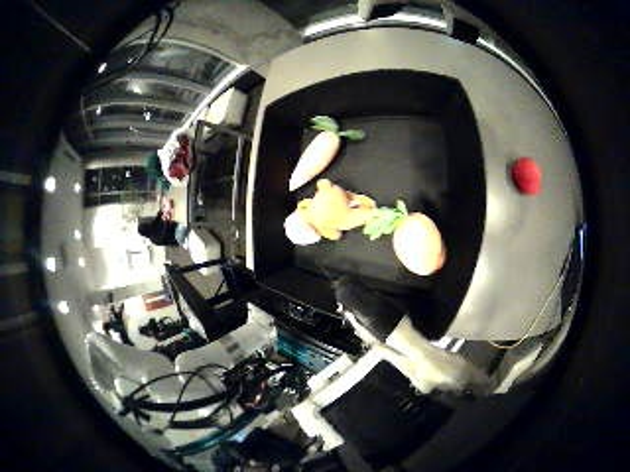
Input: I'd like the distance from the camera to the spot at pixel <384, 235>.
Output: 29.4 cm
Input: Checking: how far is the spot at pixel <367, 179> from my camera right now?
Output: 30.0 cm
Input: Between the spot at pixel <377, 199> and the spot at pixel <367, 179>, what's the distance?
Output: 4.8 cm
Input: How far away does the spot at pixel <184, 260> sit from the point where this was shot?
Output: 278.5 cm
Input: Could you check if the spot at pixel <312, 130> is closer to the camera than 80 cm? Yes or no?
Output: Yes
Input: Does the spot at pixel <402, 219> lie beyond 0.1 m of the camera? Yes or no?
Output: Yes
